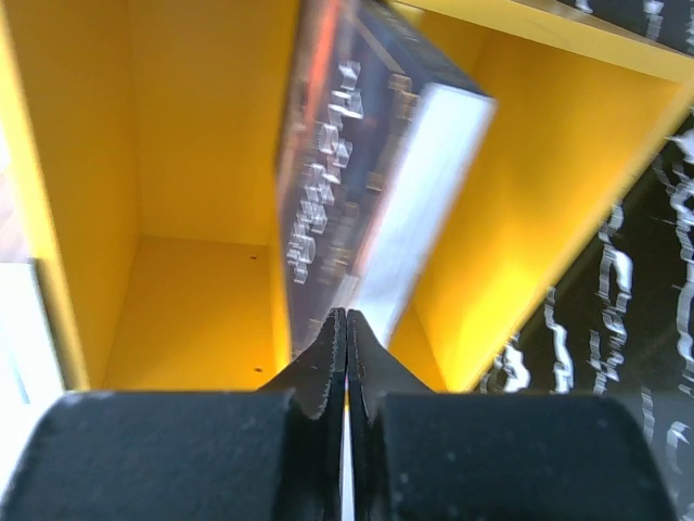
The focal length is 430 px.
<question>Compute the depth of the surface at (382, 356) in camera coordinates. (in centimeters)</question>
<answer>10.1 cm.</answer>
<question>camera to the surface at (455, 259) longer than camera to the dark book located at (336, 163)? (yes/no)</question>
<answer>Yes.</answer>
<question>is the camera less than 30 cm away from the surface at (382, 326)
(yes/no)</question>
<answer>Yes.</answer>
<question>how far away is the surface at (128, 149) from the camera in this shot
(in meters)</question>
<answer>0.373 m.</answer>
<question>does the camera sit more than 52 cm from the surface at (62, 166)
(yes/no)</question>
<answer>No.</answer>
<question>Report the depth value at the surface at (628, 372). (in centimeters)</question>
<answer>26.7 cm.</answer>
